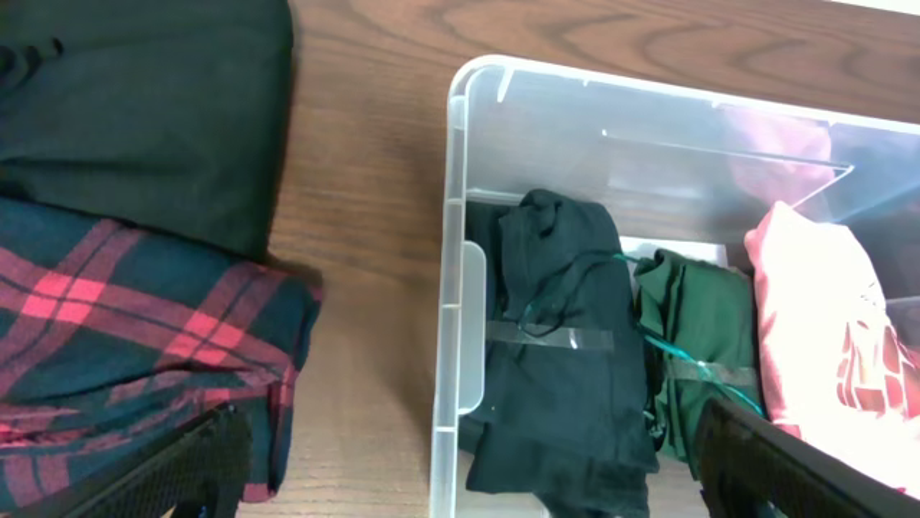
Q1. Moving the black garment near column 145, row 81 toward the green garment near column 697, row 310: up or down, as seen in the picture?
A1. down

Q2. Work out the camera-relative left/right, up/down and forward/back move that takes the black garment near column 145, row 81 to the spot where the pink garment near column 838, row 366 is. Measure in mm.
A2. right: 450, down: 184, forward: 5

Q3. Tell me the move, in the camera's own directions (left/right, up/down, forward/back), that brings the plaid near column 154, row 330 to where the black garment near column 145, row 81 is. Measure in mm.
A3. left: 34, up: 153, forward: 42

